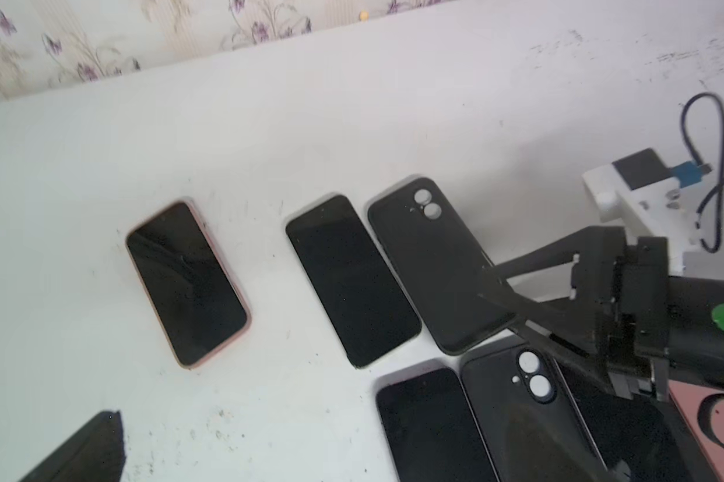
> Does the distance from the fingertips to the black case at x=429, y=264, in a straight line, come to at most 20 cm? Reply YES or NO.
NO.
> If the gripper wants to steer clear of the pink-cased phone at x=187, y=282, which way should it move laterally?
Right.
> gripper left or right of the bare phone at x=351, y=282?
Left.
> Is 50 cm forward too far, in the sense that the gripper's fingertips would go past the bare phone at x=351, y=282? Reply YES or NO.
YES.
